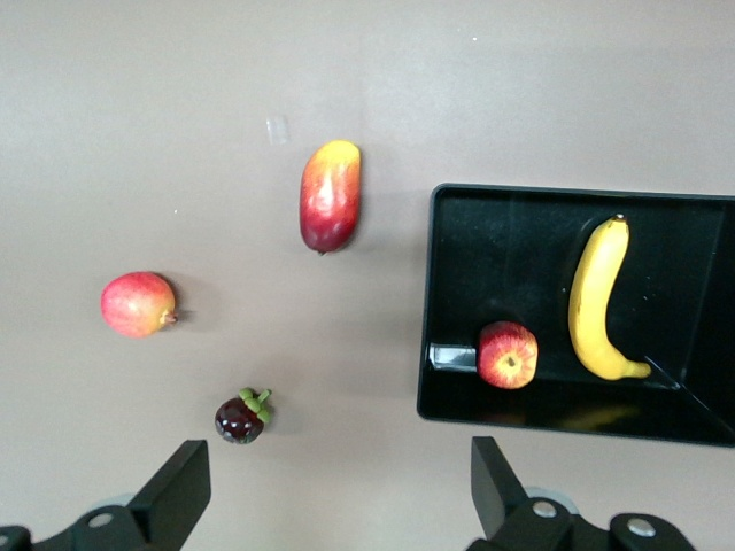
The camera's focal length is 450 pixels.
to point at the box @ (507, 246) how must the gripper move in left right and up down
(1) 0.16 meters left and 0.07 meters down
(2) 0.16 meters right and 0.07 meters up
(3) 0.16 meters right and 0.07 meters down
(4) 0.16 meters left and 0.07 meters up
2
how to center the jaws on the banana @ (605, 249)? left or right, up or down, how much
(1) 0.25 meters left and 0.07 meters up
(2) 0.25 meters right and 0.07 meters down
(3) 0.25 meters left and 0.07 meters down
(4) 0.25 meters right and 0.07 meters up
4
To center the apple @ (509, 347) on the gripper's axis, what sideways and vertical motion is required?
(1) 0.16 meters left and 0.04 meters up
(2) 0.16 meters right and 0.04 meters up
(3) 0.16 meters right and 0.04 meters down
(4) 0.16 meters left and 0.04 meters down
3
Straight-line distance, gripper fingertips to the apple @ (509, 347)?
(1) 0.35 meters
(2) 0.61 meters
1
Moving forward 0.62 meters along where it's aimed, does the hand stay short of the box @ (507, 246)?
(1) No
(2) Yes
1
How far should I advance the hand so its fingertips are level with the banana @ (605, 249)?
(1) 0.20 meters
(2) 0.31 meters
2
